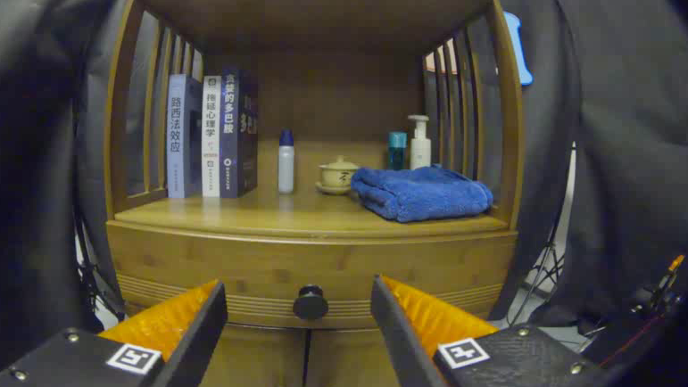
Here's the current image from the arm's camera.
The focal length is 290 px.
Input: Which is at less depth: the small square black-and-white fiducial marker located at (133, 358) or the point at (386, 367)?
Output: small square black-and-white fiducial marker located at (133, 358)
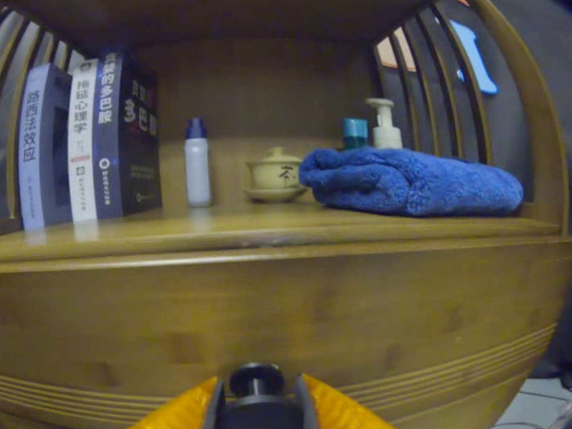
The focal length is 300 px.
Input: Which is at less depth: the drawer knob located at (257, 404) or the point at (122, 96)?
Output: drawer knob located at (257, 404)
